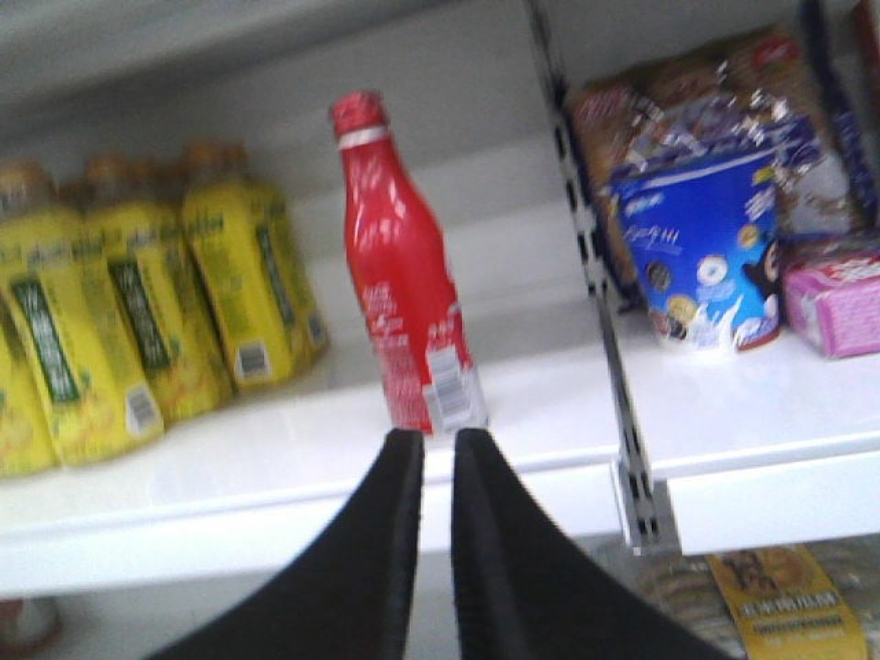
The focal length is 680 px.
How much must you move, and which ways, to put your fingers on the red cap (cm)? Measured from the fingertips in the gripper frame, the red cap lies 3.6 cm to the left, 4.3 cm up and 24.1 cm forward.
